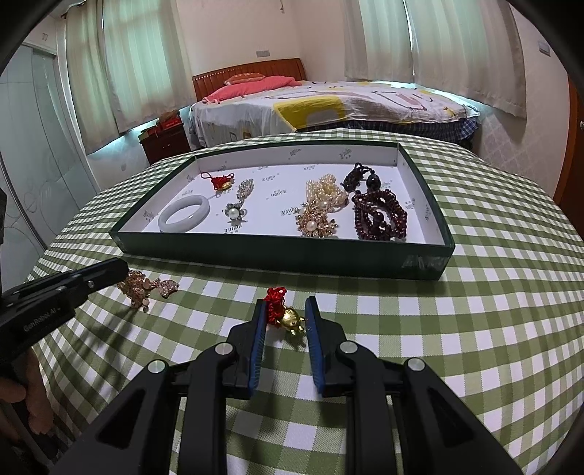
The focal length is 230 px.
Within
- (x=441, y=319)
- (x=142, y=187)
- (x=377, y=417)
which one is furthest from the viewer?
(x=142, y=187)

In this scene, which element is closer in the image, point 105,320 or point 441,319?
point 441,319

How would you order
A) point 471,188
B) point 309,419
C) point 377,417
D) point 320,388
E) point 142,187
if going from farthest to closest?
point 142,187 > point 471,188 > point 309,419 > point 320,388 > point 377,417

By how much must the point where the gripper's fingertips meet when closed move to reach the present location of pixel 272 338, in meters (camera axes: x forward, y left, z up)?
(0.003, 0.009, -0.018)

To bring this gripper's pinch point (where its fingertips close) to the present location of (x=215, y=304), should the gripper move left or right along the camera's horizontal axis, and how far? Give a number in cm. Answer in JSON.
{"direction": "left", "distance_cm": 5.2}

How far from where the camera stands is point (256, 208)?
241 mm

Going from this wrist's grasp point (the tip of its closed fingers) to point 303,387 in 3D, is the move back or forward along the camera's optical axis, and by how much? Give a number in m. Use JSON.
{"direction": "back", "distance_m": 0.023}

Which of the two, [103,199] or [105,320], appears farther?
[103,199]

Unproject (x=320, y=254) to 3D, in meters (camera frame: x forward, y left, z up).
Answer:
(0.146, -0.024, -0.002)

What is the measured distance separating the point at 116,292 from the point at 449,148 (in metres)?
0.665

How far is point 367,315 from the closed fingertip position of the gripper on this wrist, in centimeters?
5.2

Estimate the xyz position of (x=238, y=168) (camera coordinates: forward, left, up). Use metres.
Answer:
(0.341, 0.074, 0.134)

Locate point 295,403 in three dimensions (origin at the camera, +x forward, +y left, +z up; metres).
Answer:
(0.100, -0.006, -0.082)

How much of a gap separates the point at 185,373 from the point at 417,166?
1.190 ft

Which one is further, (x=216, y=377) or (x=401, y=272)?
(x=401, y=272)

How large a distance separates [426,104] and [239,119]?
90.3cm

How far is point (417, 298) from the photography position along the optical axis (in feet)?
0.434

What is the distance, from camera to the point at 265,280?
0.168 metres

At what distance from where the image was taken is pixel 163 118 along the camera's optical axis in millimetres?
1699

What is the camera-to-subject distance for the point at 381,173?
0.261 meters

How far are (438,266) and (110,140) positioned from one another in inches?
105.27

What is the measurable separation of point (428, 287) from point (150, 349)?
208 mm

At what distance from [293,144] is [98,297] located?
0.323 metres

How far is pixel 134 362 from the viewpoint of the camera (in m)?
0.124

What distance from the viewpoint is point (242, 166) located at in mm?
340

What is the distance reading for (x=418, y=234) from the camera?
0.174 meters

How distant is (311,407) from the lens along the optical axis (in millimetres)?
97
